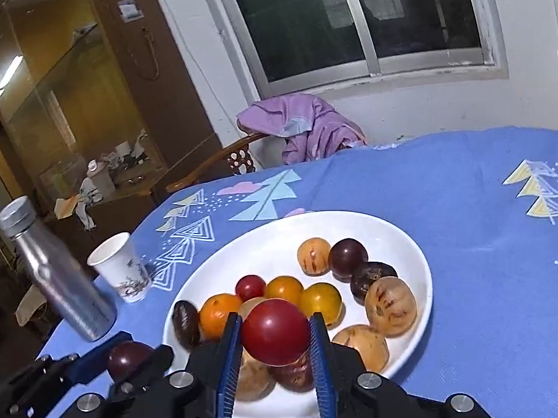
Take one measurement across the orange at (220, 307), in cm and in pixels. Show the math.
Real size ≈ 4.5 cm
Edge pixels: (203, 333), (230, 293)
Size in the image = sqrt((230 - 203)^2 + (333 - 293)^2) = 48 px
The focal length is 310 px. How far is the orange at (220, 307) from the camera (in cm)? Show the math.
Depth = focal length * real size / size in the image = 310 * 4.5 / 48 = 29.1 cm
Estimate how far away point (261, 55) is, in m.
1.305
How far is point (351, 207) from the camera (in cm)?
40.2
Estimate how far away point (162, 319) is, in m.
0.362
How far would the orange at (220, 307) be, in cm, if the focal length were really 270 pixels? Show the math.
Depth = focal length * real size / size in the image = 270 * 4.5 / 48 = 25.3 cm
